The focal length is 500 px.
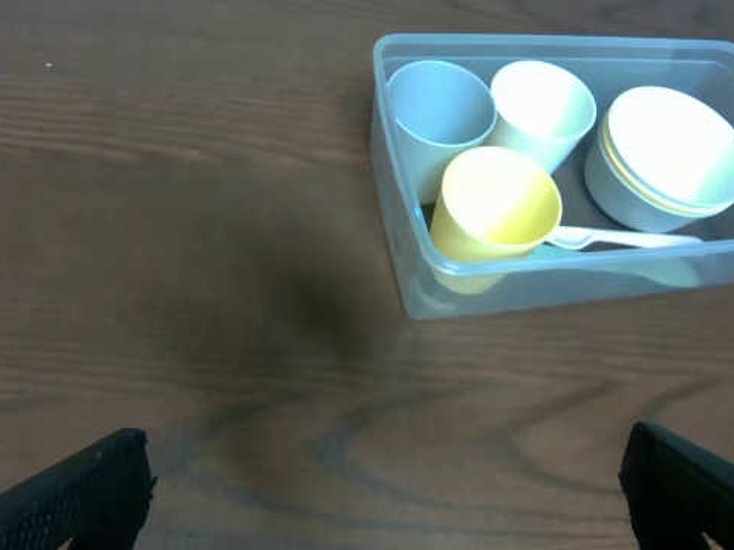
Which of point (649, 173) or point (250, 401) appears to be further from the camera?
point (649, 173)

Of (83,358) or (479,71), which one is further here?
(479,71)

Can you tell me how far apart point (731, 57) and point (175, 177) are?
44.5cm

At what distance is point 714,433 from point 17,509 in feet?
1.34

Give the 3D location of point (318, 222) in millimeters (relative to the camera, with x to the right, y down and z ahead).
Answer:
(-36, -40, 377)

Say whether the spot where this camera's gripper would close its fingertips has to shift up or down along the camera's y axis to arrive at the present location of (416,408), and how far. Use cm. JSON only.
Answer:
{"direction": "down", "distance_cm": 5.3}

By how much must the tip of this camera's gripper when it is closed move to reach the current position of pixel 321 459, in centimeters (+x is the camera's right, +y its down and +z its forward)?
(-2.8, 7.7, 20.5)

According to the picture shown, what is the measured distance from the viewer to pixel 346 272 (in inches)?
14.21

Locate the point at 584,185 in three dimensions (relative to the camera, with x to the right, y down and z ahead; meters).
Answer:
(0.191, -0.078, 0.429)

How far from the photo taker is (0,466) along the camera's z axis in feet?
0.90

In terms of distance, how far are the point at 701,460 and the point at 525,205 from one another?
0.27 metres

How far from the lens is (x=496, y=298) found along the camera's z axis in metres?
0.32

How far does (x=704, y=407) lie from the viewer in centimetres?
35.0

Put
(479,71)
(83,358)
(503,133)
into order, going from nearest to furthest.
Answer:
(83,358)
(503,133)
(479,71)

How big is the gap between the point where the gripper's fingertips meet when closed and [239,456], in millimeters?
226

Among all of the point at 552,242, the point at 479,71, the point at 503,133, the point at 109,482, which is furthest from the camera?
the point at 552,242

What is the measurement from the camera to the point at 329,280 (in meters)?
0.36

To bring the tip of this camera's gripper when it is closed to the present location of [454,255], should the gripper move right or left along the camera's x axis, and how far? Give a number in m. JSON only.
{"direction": "right", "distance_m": 0.053}

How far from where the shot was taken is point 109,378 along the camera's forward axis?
0.30 m

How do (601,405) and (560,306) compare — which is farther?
(560,306)

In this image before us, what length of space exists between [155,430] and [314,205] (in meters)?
0.19

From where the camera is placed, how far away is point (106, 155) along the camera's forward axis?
1.242 ft

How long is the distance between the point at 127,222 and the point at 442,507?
0.28 meters

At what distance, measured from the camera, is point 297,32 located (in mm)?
470

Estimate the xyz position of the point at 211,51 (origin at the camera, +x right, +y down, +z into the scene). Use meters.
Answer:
(-0.138, -0.200, 0.444)

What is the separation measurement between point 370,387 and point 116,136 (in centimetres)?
27.4

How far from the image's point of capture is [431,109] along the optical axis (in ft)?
1.22
